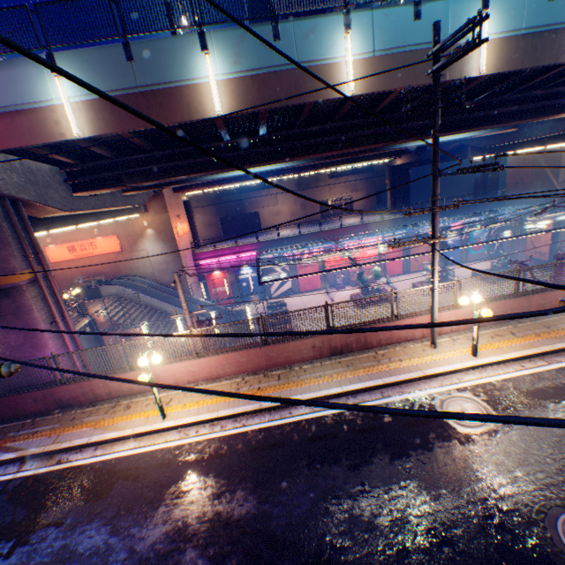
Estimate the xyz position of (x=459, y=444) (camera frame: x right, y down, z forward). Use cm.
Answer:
(444, 406, 709)

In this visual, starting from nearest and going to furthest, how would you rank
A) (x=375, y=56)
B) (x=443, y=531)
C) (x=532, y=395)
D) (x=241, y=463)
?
(x=443, y=531), (x=241, y=463), (x=532, y=395), (x=375, y=56)

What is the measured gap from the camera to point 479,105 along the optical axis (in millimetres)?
14258

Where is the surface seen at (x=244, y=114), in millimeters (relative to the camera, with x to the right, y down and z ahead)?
(-1429, -6260, 10516)

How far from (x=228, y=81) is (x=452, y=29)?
8274 millimetres

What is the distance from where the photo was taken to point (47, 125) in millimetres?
9898

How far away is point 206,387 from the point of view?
10.6m

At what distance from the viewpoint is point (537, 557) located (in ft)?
16.1

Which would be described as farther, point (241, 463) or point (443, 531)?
point (241, 463)

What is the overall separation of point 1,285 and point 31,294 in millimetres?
941

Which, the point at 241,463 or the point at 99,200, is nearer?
the point at 241,463

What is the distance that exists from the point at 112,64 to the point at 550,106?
20295mm

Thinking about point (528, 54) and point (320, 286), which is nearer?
point (528, 54)

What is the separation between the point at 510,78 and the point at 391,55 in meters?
5.67

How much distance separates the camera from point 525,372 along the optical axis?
355 inches

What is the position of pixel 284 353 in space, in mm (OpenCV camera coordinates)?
(85, 2728, 10844)

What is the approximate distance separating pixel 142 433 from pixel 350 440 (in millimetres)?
6452

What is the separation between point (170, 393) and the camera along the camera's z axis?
10547 millimetres

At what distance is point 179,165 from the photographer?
13508mm

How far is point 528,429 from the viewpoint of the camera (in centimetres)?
717

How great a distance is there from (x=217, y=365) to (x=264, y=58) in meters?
11.2

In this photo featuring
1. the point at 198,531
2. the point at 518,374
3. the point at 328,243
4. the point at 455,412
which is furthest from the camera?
the point at 328,243

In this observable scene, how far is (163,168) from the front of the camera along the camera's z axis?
1345 centimetres
